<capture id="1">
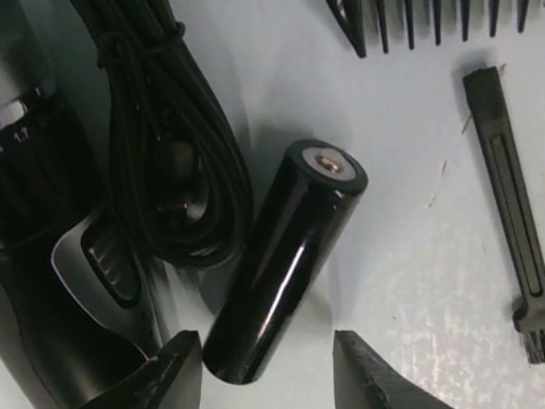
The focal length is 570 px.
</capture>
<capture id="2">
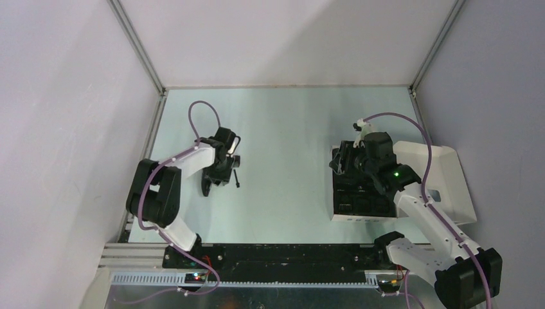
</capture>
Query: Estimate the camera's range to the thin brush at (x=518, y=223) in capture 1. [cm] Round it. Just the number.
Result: 13
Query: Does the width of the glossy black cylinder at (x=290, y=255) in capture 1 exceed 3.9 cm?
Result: no
